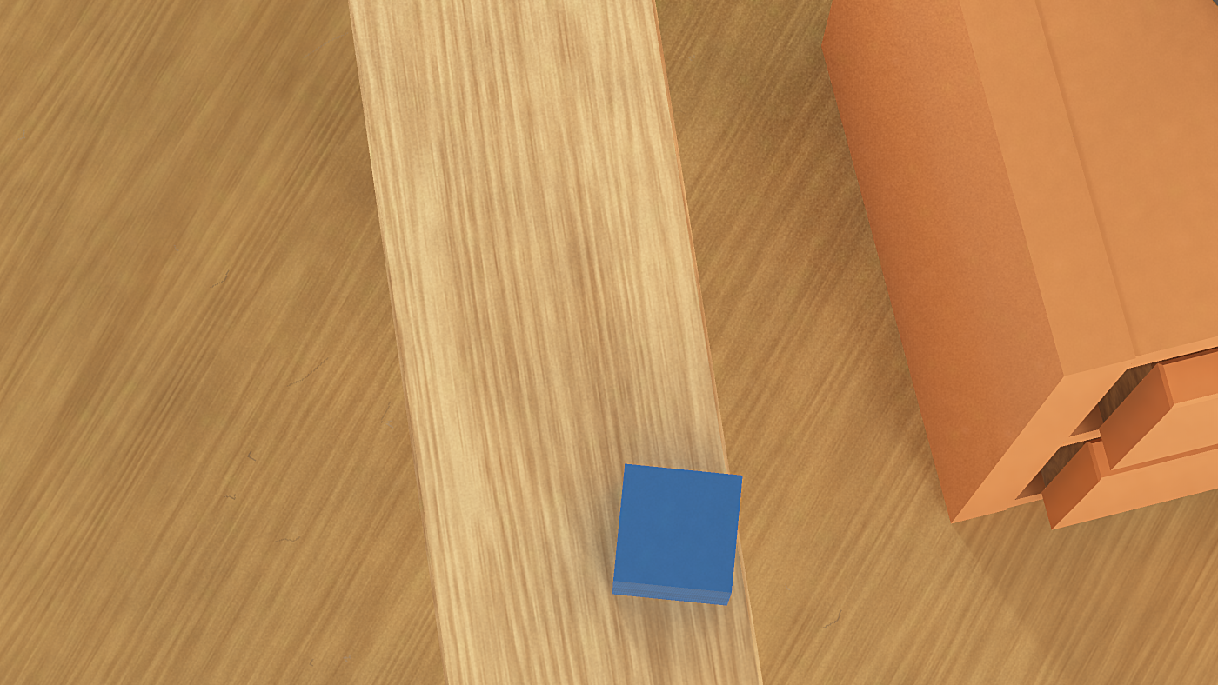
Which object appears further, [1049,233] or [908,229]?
[908,229]

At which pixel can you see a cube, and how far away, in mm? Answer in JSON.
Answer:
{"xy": [677, 535], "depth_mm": 898}

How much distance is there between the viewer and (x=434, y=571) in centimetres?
92.6

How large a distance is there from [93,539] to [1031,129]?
381 millimetres

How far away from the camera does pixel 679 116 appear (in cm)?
115.0

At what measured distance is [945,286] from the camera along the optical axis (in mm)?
1017

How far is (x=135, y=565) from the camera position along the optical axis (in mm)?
1123

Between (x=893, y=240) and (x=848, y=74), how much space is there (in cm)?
5.4

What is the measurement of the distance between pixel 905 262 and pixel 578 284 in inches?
6.91

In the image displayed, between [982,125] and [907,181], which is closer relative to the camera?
[982,125]

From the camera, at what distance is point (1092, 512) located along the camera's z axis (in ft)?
3.56

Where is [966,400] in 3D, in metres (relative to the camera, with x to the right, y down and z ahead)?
(0.102, 0.017, 1.031)

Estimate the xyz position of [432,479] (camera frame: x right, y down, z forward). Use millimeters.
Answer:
(-46, 35, 930)

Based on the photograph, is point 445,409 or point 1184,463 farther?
point 1184,463

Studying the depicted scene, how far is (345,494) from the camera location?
44.39 inches

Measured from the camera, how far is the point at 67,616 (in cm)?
112.0

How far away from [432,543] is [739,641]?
83 mm

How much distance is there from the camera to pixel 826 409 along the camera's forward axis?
1133 millimetres
